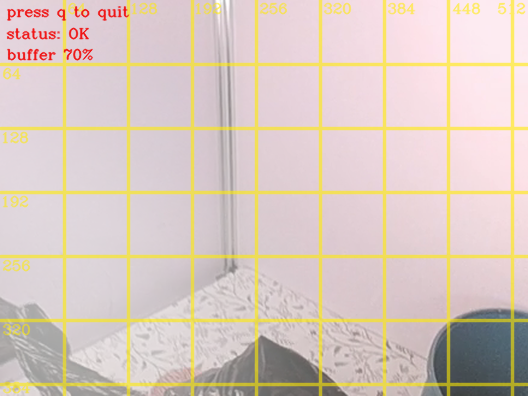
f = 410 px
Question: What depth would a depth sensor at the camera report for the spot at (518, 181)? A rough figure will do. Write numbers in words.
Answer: Five hundred fifty-four millimetres.

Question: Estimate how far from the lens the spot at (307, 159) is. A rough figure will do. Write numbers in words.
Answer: Eight hundred forty-two millimetres.

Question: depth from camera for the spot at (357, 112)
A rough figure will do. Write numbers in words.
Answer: Seven hundred twenty-seven millimetres.

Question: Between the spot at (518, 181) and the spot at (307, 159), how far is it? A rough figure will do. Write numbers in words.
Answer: Four hundred twenty-four millimetres.

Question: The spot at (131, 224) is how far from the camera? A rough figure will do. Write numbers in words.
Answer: Eight hundred fifty-two millimetres.

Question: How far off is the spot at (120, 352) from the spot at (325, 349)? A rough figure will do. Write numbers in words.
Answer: Four hundred twenty-two millimetres.

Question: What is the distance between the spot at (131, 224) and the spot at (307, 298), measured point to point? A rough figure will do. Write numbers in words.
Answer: Four hundred forty-three millimetres.

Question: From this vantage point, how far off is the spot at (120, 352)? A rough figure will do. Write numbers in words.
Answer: Seven hundred seventy-one millimetres.

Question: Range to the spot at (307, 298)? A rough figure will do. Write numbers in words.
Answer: Nine hundred sixty-one millimetres.

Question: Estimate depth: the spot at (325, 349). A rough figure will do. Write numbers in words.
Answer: Eight hundred one millimetres.

